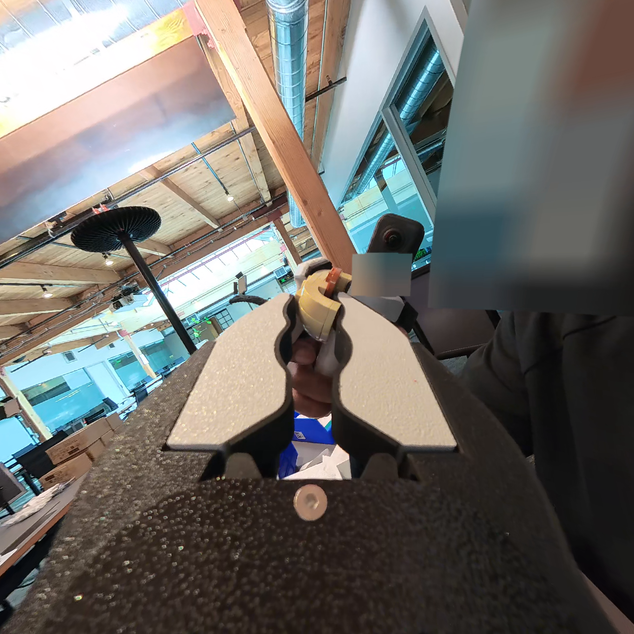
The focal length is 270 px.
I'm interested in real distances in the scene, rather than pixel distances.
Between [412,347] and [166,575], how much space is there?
0.081 meters

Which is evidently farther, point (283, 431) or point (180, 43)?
point (180, 43)

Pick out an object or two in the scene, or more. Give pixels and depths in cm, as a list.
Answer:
- tan rounded lego sub-assembly (315,308): 12.1 cm

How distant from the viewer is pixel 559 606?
3.9 centimetres

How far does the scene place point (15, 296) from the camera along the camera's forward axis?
15.111 feet

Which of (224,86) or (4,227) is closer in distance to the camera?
(4,227)

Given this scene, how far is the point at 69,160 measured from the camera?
5.596 feet

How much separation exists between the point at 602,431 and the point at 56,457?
3.065m

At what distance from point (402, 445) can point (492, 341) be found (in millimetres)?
396

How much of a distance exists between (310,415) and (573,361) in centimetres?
27.6

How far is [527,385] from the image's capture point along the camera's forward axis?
322 millimetres

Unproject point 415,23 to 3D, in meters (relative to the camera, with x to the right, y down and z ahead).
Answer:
(0.673, -1.996, 1.867)

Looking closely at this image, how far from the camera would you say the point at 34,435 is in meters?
4.838

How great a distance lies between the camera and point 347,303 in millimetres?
115

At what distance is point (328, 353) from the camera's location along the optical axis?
20.7 cm

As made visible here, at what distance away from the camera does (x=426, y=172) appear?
460.8cm

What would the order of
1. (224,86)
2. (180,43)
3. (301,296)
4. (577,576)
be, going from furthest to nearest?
(224,86) → (180,43) → (301,296) → (577,576)

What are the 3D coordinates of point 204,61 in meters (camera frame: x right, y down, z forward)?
(-0.705, -1.594, 1.701)
